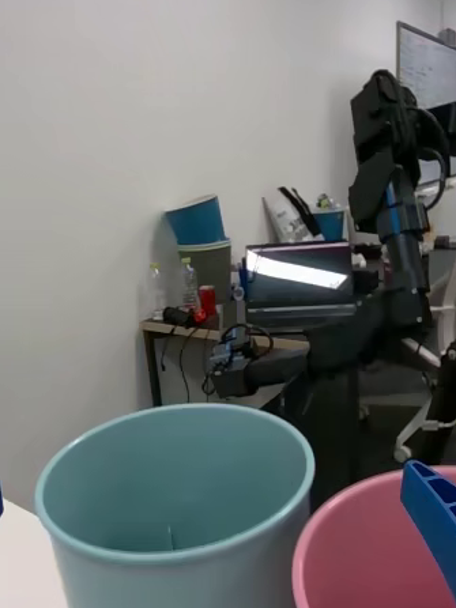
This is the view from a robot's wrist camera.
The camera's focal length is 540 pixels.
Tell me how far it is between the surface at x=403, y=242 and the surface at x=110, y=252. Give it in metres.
1.37

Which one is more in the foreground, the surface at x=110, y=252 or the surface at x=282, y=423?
surface at x=282, y=423

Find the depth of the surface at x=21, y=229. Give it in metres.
1.48

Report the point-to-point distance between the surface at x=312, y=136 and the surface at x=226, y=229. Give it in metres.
0.91

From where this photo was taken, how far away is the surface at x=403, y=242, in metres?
0.52

